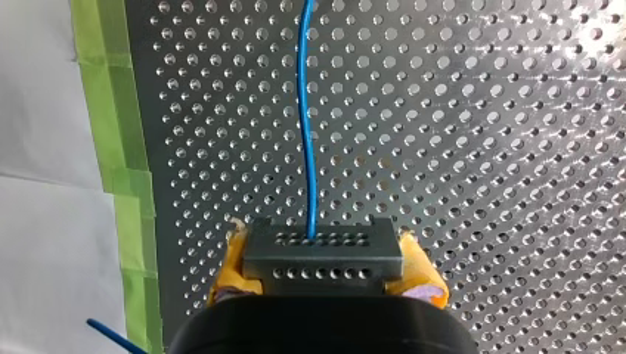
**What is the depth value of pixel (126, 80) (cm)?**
~38.4 cm

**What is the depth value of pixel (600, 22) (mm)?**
~307 mm

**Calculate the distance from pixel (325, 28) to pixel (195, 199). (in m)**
~0.192 m

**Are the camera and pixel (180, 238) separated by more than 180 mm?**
yes

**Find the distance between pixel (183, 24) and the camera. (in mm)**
~358 mm

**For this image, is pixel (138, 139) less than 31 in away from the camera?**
yes

